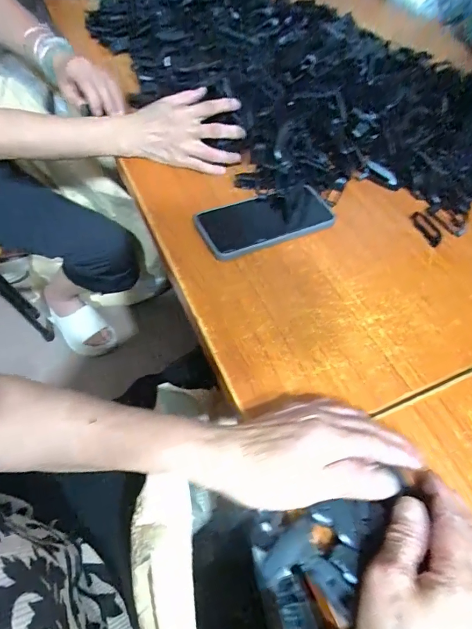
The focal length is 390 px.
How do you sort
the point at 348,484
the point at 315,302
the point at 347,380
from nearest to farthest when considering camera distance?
the point at 348,484 < the point at 347,380 < the point at 315,302

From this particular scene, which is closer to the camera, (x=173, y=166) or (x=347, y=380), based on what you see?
(x=347, y=380)

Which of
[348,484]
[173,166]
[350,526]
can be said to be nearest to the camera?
[348,484]

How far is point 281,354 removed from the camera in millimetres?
380

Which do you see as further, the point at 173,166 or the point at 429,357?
the point at 173,166

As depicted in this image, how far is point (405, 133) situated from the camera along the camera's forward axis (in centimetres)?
60.8

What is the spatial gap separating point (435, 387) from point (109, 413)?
296mm

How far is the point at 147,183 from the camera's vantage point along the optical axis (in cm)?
54.8

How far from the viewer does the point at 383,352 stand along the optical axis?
15.53 inches

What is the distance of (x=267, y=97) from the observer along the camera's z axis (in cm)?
53.8

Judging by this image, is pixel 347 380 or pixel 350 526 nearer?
pixel 350 526

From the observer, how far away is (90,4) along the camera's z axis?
2.693 feet

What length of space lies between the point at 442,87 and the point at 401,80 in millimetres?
72

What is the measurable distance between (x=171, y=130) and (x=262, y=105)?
132mm

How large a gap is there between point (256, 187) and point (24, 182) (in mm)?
442

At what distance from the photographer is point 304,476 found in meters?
0.265

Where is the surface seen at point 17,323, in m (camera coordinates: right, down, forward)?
(-0.657, 0.027, 1.183)

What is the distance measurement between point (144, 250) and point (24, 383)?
569 millimetres

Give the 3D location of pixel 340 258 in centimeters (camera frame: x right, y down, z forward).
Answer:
(12.4, -6.7, 46.6)

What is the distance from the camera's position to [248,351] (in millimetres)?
378

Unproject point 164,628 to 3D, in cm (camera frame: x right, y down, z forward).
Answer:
(-5.1, 22.2, 27.8)

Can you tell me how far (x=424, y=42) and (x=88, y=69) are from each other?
930mm

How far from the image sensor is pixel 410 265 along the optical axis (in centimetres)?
47.0
